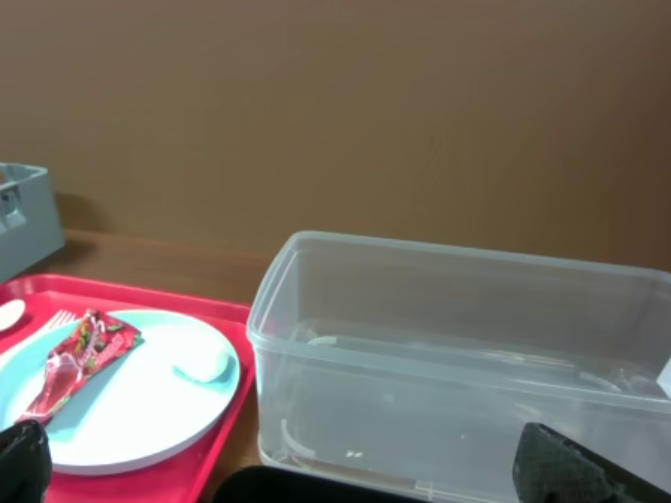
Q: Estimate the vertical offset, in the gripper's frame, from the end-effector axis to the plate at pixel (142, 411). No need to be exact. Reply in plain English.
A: The up/down move of the end effector in its own frame that lines it up with the plate at pixel (142, 411) is 18 cm down.
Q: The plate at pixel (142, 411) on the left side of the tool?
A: Yes.
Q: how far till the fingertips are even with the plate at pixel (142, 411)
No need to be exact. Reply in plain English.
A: The along-axis distance from the fingertips to the plate at pixel (142, 411) works out to 21 cm.
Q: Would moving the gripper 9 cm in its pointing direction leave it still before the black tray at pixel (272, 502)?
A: Yes.
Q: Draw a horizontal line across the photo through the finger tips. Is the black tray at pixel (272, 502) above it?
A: No.
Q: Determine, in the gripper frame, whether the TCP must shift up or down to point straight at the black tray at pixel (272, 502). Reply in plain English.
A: In the gripper frame, pointing straight at the black tray at pixel (272, 502) requires the gripper to move down.
